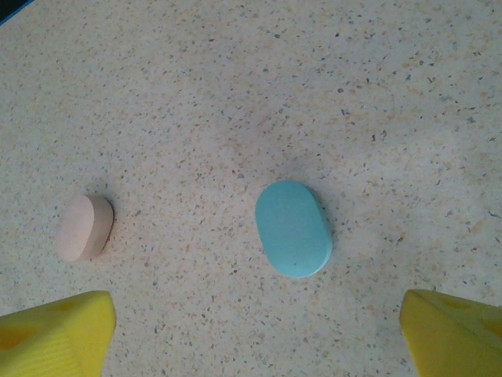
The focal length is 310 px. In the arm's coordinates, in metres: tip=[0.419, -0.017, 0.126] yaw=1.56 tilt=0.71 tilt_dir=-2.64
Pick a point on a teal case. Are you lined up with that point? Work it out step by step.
Teal case: at (295, 235)
Spot straight below the gripper: (317, 273)
Gap right in the image ≈ -0.012 m
Gap up in the image ≈ 0.022 m
Image right, in the arm's axes = (cos(yaw), sin(yaw)) = (cos(1.56), sin(1.56)) = (0.011, 1.000)
Image up, in the arm's axes = (-sin(yaw), cos(yaw)) = (-1.000, 0.011)
Move = gap right × image right + gap up × image up = -0.012 × (0.011, 1.000) + 0.022 × (-1.000, 0.011) = (-0.022, -0.012) m
Target = tip + move = (0.419, -0.017) + (-0.022, -0.012) = (0.397, -0.029) m
Distance to move = √((-0.022)² + (-0.012)²) = 0.025 m
Lined up (within 0.02 m)? 0.025 ≥ 0.02, so no
